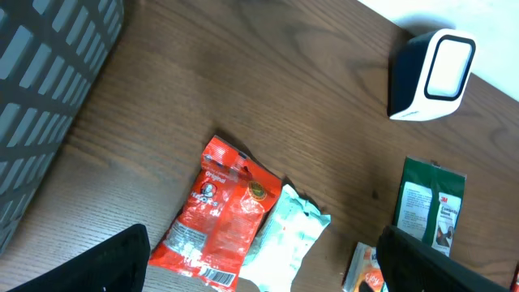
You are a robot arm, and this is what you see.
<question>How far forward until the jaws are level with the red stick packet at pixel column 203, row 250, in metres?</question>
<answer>Approximately 0.144 m.</answer>
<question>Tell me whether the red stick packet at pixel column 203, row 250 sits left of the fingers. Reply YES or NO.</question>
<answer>YES</answer>
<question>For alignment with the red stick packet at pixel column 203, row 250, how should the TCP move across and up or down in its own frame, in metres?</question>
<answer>0.065 m left and 0.164 m down.</answer>
